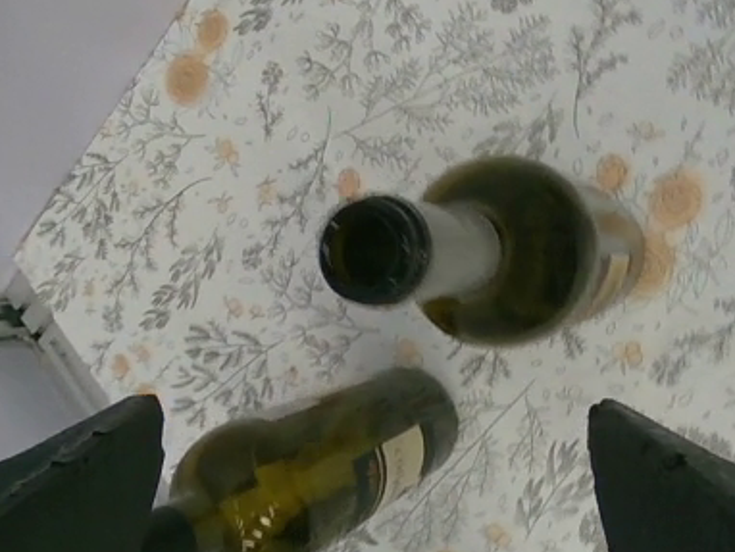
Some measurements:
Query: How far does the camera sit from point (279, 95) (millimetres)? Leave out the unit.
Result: 540
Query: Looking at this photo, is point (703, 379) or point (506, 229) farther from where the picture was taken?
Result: point (703, 379)
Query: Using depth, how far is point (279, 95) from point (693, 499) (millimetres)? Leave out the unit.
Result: 484
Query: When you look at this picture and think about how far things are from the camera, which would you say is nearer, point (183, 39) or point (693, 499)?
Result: point (693, 499)
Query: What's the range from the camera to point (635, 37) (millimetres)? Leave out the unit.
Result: 431
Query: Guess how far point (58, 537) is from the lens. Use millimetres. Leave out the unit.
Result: 100
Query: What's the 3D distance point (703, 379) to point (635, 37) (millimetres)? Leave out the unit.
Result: 199
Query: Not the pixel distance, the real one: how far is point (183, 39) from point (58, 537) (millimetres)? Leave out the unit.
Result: 532
